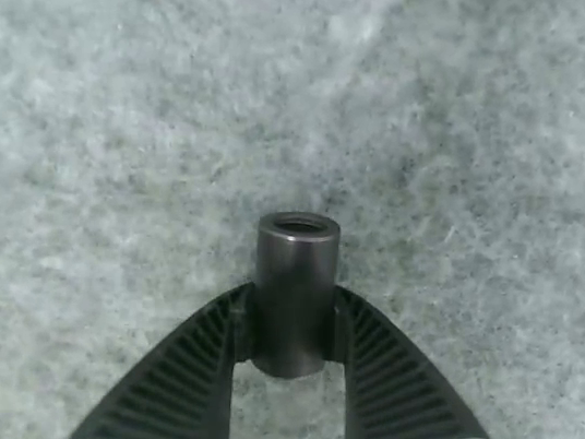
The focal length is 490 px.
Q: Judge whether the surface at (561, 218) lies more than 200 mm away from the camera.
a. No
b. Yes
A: a.
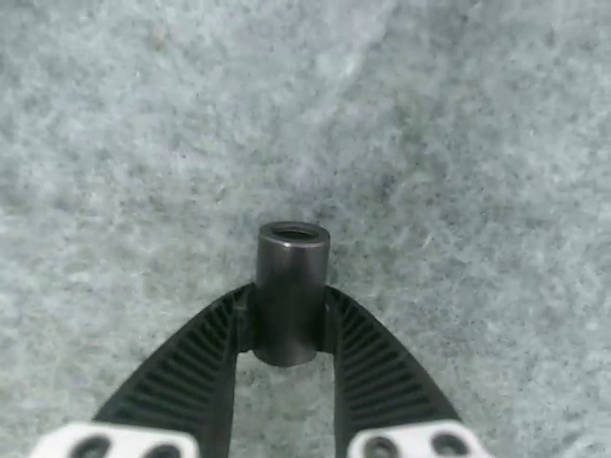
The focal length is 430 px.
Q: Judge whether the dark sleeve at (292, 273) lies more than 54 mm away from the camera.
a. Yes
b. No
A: a.
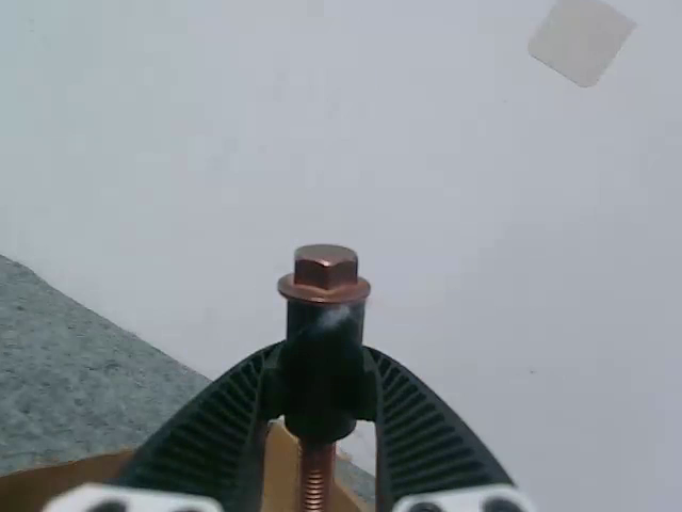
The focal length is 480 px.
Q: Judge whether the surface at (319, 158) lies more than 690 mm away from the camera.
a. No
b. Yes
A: a.
